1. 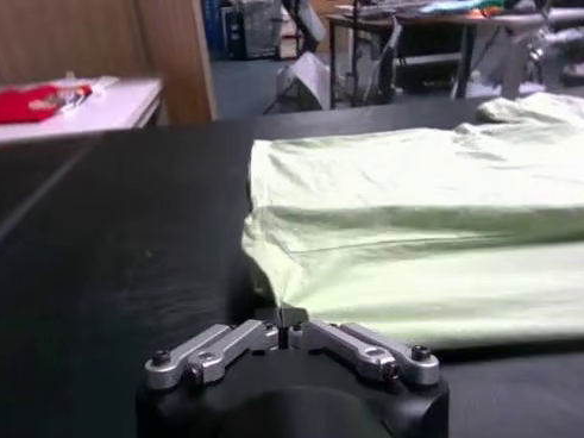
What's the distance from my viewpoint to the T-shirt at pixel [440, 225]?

31.4 centimetres

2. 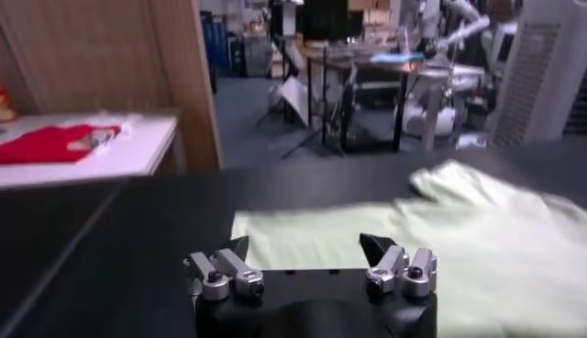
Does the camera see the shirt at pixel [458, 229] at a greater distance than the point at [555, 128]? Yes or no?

no

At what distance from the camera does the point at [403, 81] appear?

235.4 centimetres

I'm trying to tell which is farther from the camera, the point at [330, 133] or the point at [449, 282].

the point at [330, 133]

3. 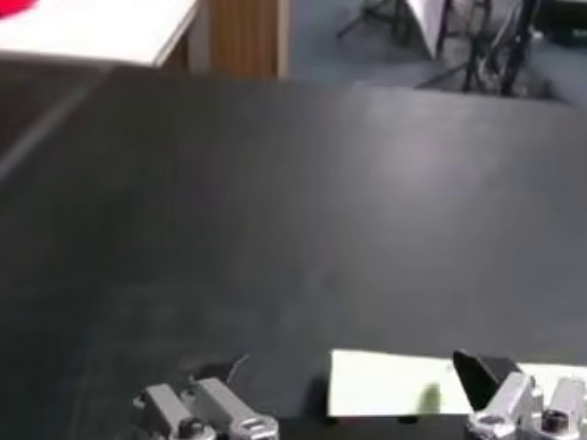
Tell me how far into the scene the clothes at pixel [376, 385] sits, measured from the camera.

23.2 centimetres

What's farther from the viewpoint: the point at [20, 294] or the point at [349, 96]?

the point at [349, 96]

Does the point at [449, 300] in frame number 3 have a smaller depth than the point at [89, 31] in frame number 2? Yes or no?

yes

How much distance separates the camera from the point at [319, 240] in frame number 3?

32.8 centimetres

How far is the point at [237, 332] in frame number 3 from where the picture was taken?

26.6 centimetres

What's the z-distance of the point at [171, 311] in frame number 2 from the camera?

32.9 centimetres

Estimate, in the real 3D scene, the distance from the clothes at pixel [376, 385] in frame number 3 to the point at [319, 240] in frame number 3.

11.4 centimetres

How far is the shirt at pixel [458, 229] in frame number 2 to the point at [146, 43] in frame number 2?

132.4 centimetres

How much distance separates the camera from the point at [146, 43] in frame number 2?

124.1 centimetres

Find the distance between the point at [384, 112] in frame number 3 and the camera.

48.0 centimetres

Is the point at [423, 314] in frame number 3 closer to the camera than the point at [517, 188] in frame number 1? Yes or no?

yes

